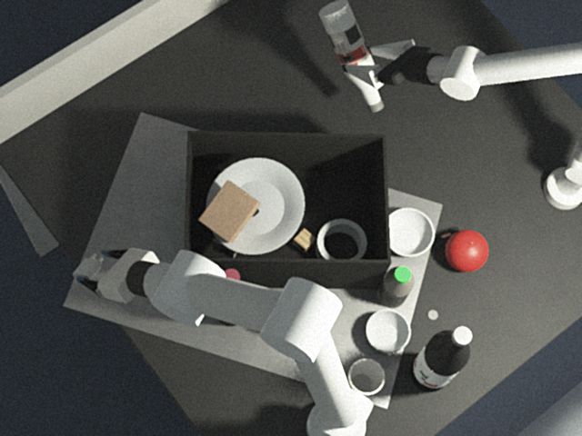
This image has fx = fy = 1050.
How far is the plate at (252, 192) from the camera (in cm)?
210.0
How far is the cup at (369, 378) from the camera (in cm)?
198.0
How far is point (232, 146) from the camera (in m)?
2.044
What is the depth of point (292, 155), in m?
2.088
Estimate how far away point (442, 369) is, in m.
1.838
